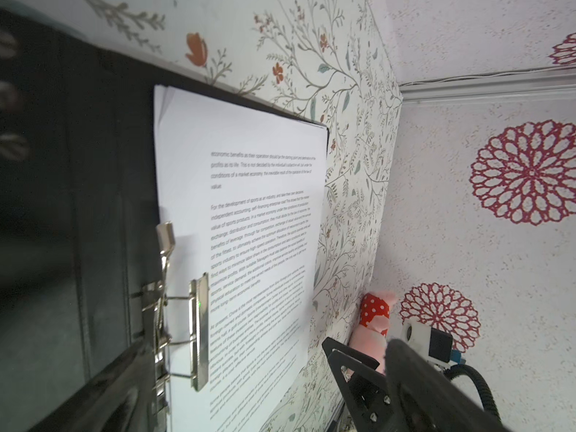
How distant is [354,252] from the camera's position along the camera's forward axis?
483mm

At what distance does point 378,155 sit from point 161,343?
49.0 cm

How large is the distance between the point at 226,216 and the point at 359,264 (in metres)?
0.424

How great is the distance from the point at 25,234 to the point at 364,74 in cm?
40.7

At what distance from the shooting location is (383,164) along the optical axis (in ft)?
1.856

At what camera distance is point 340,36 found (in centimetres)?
28.2

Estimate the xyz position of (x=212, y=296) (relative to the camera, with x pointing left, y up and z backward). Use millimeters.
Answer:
(53, -52, -168)

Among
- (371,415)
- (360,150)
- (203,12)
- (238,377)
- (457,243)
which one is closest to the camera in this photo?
(203,12)

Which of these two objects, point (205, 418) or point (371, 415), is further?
point (371, 415)

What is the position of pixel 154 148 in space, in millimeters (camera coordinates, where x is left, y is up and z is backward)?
(66, 31, -117)

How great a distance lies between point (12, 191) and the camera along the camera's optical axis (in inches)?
3.06

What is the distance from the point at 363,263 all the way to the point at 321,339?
21.6 cm

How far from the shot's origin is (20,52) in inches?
2.92

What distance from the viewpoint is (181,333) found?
0.496 feet

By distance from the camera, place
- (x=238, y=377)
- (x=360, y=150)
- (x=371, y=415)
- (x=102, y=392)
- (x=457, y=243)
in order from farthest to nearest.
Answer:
(x=457, y=243) → (x=360, y=150) → (x=371, y=415) → (x=238, y=377) → (x=102, y=392)

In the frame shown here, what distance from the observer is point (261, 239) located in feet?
0.685

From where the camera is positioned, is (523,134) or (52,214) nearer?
(52,214)

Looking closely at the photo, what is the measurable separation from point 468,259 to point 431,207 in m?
0.137

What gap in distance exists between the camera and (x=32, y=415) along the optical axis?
0.306 ft

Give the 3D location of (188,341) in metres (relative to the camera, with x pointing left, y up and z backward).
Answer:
(0.065, -0.077, -0.156)

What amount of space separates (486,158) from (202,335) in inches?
27.59

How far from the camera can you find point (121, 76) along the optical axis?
100 mm

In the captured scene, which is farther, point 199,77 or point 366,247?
point 366,247
